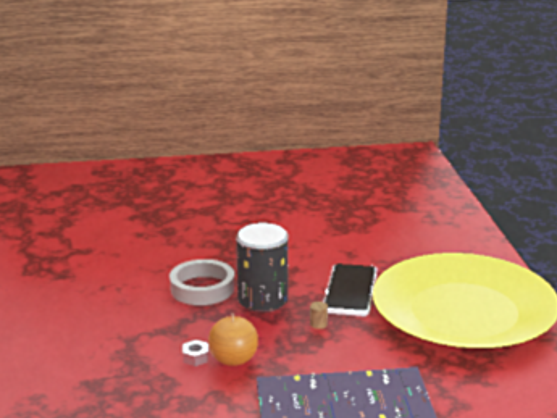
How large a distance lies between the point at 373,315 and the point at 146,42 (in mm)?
743

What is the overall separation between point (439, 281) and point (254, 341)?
348mm

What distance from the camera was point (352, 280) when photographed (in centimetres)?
156.6

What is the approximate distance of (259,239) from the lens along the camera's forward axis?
1465 mm

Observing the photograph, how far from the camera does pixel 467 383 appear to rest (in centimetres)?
133.5

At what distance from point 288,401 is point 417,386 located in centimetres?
16.5

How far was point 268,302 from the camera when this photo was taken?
1.488m

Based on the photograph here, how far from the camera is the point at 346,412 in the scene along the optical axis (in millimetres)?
1260

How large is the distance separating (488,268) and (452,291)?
0.077 meters

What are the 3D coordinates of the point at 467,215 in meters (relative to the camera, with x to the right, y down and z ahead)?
(0.326, 0.011, 1.785)

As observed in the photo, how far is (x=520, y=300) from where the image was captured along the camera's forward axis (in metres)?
1.507

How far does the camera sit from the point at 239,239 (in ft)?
4.819

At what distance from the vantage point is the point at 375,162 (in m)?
2.001

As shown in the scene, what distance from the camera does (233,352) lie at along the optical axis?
134.5cm

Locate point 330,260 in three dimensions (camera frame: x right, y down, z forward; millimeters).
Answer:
(82, 82, 1639)

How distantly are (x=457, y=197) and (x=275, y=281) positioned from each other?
0.510 m

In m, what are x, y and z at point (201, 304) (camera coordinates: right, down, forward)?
(-0.112, 0.138, 1.519)
